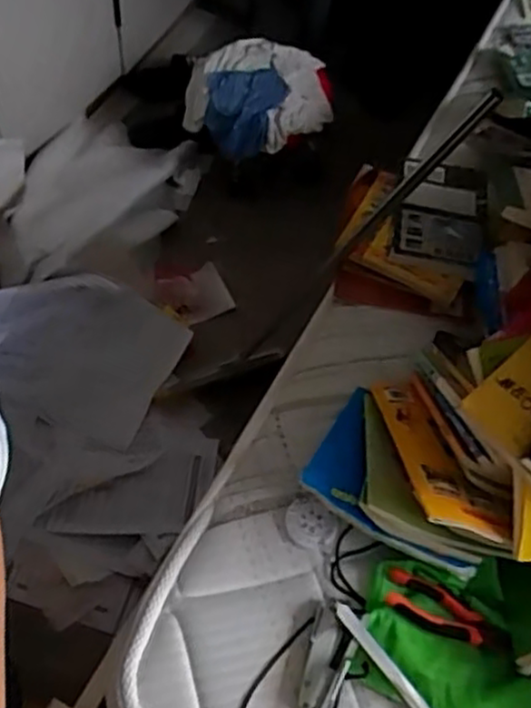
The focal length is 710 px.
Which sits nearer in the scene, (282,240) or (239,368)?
(239,368)

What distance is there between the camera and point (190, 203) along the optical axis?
1.695 meters

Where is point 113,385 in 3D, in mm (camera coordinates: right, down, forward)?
(-308, 63, 1426)

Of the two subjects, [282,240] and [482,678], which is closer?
[482,678]

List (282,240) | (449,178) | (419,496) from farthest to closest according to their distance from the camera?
1. (282,240)
2. (449,178)
3. (419,496)

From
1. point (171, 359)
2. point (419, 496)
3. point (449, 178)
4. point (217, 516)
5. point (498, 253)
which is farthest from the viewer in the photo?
point (171, 359)

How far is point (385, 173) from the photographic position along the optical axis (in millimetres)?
1172

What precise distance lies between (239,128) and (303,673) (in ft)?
3.854

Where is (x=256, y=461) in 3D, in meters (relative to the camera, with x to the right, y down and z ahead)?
(-0.012, 0.138, 0.924)

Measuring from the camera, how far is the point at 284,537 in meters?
0.873

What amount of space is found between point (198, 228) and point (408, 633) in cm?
112.3

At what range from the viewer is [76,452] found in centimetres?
138.7

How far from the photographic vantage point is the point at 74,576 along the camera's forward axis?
50.10 inches

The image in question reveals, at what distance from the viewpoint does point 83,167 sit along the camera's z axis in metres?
1.694

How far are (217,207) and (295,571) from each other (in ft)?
3.303

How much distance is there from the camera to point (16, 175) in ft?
4.782

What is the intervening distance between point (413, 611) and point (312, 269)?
0.944 meters

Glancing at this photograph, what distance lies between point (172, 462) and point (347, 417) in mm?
531

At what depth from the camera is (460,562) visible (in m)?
0.804

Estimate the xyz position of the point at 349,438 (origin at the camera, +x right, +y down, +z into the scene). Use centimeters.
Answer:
(11.0, 11.0, 93.7)

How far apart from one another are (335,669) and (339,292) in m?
0.553

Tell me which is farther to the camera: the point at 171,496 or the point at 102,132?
the point at 102,132

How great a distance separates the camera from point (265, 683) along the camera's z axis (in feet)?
2.554
